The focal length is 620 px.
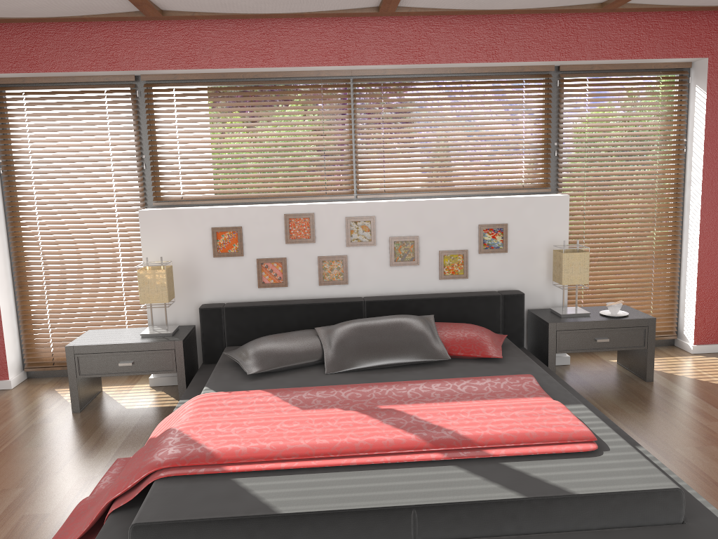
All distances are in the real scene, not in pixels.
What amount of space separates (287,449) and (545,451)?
0.98 m

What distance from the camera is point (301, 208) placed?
4.15 meters

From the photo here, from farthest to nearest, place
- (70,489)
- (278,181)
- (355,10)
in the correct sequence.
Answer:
(278,181), (355,10), (70,489)

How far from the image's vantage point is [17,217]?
433 cm

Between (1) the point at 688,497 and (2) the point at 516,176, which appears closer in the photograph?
(1) the point at 688,497

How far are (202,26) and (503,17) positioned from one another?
1984 millimetres

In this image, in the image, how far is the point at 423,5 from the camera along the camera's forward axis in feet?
12.3

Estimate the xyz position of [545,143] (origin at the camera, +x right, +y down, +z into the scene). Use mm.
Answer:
(1352, -914, 4515)

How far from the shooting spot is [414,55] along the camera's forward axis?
4149 mm

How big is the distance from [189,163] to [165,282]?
939 mm

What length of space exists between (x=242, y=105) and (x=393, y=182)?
1.17m

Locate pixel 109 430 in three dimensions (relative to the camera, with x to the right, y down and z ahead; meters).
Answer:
(-1.41, 0.91, 3.53)

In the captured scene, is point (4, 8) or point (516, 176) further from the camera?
point (516, 176)

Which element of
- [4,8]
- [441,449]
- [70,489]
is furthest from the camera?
[4,8]

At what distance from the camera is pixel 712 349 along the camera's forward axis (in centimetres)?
459

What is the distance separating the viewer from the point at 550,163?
14.9 feet

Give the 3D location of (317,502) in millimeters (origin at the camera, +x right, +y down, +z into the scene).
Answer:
(-138, 781, 2089)

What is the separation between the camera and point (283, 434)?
2.52 m

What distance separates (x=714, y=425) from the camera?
3328 mm

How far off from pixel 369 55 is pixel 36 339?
3084 mm

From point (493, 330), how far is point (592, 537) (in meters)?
2.18

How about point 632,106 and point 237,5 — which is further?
point 632,106

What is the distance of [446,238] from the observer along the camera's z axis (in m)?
4.25
